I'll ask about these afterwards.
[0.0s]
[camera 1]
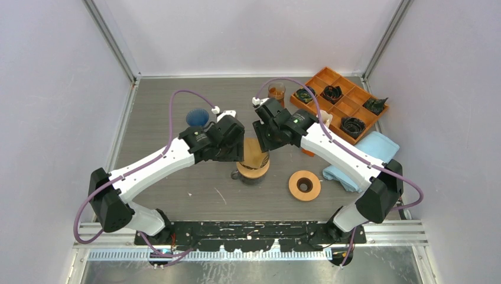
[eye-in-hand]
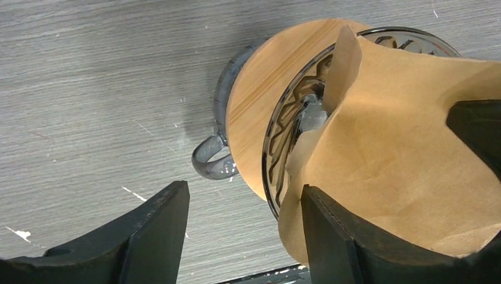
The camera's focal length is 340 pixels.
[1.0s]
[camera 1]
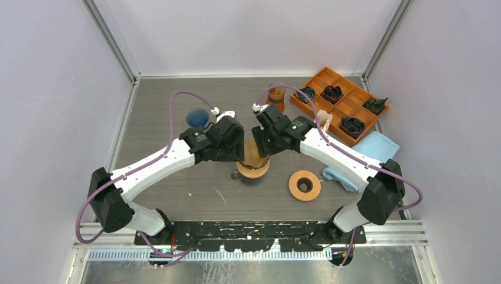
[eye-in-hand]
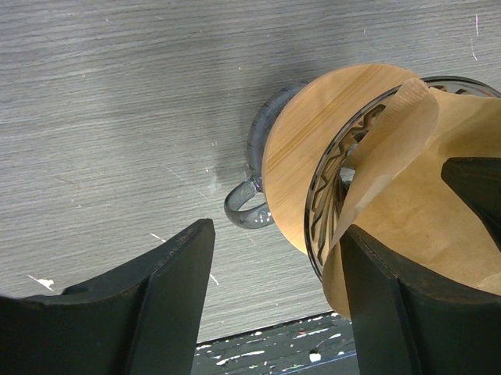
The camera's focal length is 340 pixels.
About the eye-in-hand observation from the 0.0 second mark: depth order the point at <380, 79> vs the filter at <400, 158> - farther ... The filter at <400, 158>
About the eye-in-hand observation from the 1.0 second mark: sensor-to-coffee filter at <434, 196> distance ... 15.4 centimetres
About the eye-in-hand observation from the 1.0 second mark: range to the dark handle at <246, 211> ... 22.4 centimetres
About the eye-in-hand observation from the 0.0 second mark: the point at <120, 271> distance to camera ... 7.0 centimetres
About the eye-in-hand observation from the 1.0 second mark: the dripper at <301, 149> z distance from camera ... 18.1 centimetres
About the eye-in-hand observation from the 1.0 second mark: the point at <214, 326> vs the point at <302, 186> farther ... The point at <214, 326>
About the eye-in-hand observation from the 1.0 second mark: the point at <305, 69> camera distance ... 27.1 centimetres
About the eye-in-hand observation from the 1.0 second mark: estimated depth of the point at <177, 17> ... 24.9 centimetres
